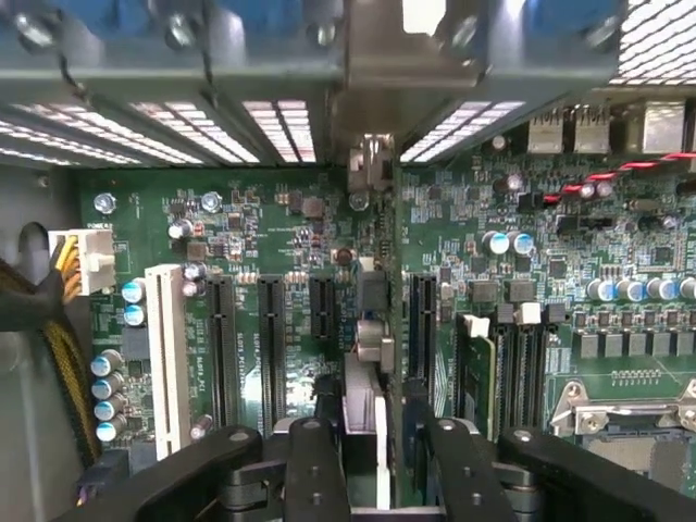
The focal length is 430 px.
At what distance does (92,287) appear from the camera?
0.499 feet

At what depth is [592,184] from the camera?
0.17 metres

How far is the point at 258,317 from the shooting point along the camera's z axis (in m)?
0.17

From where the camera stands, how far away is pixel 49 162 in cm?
14.2

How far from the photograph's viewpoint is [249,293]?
0.570ft

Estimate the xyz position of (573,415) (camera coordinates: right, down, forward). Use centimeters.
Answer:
(9.9, 6.5, 18.4)

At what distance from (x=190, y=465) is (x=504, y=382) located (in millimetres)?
135

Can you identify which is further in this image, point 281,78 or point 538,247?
point 538,247

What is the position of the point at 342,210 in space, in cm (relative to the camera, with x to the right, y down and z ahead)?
(-0.2, -2.2, 17.2)

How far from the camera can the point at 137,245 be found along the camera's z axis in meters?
0.17

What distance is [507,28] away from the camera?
0.06m

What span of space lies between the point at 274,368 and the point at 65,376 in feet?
0.26

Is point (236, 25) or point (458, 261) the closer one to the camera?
point (236, 25)

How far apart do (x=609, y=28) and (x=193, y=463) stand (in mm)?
106

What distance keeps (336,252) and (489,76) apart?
11.4 centimetres

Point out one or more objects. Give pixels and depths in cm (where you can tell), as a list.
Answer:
- gpu [363,325]
- green motherboard [273,227]: 17.2 cm

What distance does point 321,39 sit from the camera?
0.06 metres

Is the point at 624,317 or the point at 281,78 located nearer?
the point at 281,78
